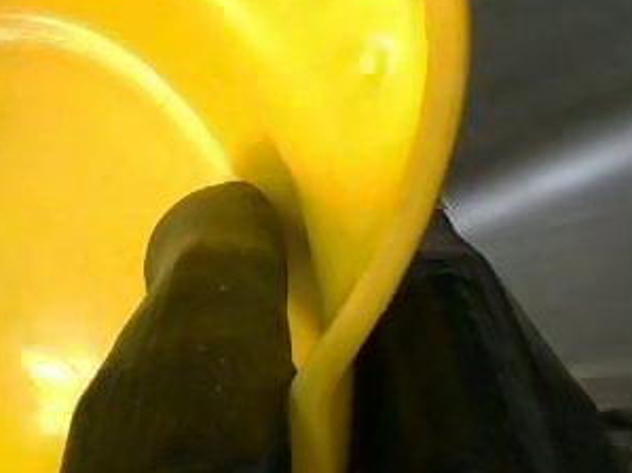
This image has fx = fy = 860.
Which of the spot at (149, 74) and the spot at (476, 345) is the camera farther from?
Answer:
The spot at (149, 74) is the more distant one.
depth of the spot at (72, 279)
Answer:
The depth is 11.7 cm.
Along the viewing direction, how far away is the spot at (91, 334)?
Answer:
Maybe 11.8 cm.
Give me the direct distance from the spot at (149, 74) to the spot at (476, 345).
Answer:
Somewhere around 6.1 cm.
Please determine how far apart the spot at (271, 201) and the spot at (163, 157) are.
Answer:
roughly 2.0 cm
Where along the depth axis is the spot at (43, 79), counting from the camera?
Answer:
It's 11.0 cm away.
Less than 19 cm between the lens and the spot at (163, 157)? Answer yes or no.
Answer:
Yes
